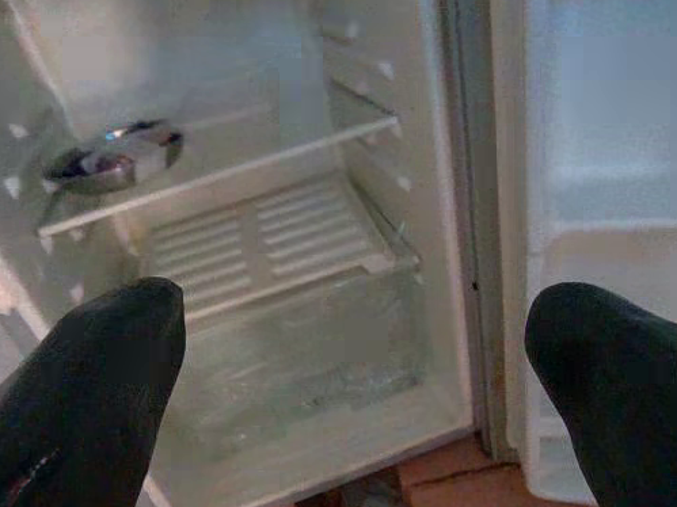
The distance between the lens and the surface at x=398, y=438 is seven hundred thirty millimetres.
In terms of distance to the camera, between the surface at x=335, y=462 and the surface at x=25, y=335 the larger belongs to the surface at x=335, y=462.
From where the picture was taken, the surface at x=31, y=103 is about six hundred twenty-seven millimetres away.
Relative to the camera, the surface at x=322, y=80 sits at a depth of seven hundred fifty-seven millimetres.
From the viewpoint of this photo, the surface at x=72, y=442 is sixty millimetres away.
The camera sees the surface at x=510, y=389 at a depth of five hundred sixty-eight millimetres.
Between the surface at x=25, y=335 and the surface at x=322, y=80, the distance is four hundred eighty-six millimetres.
